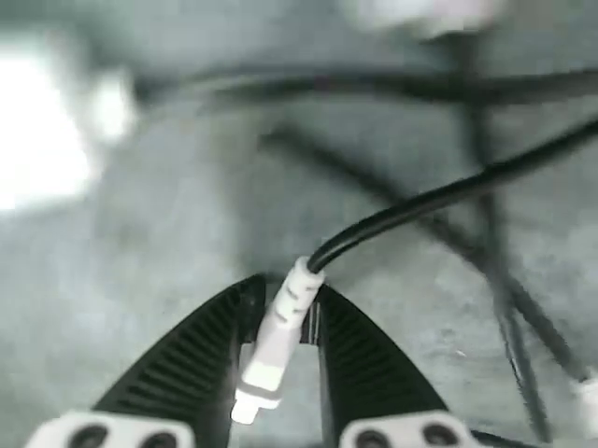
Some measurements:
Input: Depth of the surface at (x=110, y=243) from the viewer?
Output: Approximately 0.113m.
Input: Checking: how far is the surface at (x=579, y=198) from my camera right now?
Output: Maybe 0.109m.
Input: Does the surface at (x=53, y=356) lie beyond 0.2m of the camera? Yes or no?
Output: no
